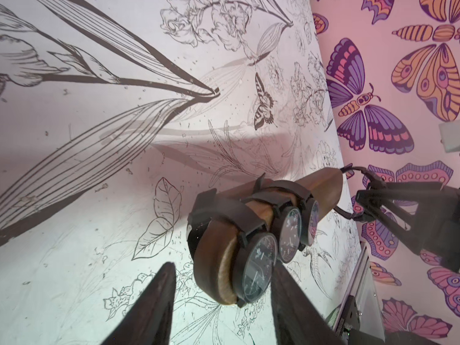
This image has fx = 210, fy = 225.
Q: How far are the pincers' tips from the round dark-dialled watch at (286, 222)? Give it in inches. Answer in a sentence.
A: That's about 2.8 in.
